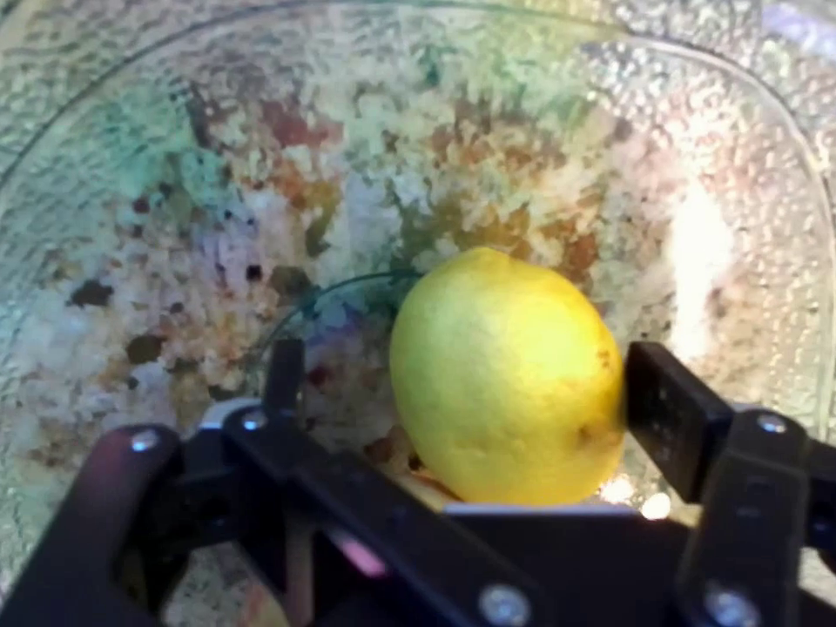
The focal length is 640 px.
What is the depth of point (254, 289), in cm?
18.7
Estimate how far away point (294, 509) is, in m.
0.096
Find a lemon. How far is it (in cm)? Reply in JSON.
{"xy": [503, 347], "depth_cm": 14.1}
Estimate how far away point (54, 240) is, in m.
0.177
